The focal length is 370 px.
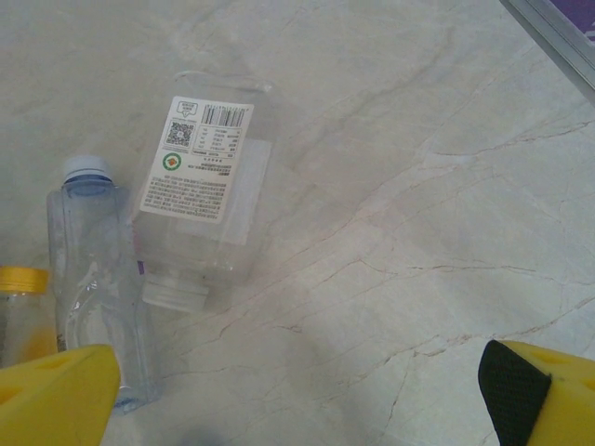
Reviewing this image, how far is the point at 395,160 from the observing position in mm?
270

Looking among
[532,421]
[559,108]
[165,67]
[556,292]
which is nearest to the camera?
[532,421]

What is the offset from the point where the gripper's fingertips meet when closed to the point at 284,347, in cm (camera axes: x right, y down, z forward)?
(-0.8, 4.9, 15.6)

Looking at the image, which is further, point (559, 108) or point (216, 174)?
point (559, 108)

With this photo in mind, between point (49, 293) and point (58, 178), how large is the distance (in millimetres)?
106

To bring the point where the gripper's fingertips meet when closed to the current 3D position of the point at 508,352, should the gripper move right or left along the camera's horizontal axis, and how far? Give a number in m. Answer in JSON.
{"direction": "right", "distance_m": 0.047}

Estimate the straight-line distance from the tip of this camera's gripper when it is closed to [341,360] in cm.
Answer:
16.1

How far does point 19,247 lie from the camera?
0.307 m

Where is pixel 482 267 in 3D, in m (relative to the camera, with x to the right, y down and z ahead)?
(0.126, 0.028, 0.241)

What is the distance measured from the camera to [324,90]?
11.65 inches

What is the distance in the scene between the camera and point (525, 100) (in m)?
0.265

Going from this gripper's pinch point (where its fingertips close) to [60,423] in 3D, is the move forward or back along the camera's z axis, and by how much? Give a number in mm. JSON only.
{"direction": "back", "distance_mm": 21}

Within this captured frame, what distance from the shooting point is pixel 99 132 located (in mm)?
324

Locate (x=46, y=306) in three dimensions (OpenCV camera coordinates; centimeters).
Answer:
(-18.6, 6.2, 27.4)

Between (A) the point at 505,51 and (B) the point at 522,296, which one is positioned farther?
(A) the point at 505,51

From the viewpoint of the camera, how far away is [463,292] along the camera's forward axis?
0.239m

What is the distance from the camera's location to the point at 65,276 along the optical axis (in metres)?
0.230

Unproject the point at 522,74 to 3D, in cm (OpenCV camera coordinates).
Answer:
(17.1, -11.2, 27.1)

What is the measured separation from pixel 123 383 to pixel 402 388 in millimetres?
174

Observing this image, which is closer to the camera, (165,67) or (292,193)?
(292,193)

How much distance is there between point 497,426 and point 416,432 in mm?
160

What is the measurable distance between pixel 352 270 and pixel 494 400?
167 mm

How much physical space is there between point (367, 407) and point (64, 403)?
0.657ft

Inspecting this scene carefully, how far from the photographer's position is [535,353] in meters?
0.081

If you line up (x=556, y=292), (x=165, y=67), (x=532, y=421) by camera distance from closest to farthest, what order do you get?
(x=532, y=421)
(x=556, y=292)
(x=165, y=67)

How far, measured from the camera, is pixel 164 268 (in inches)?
9.43

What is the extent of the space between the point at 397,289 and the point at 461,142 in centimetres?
11.8
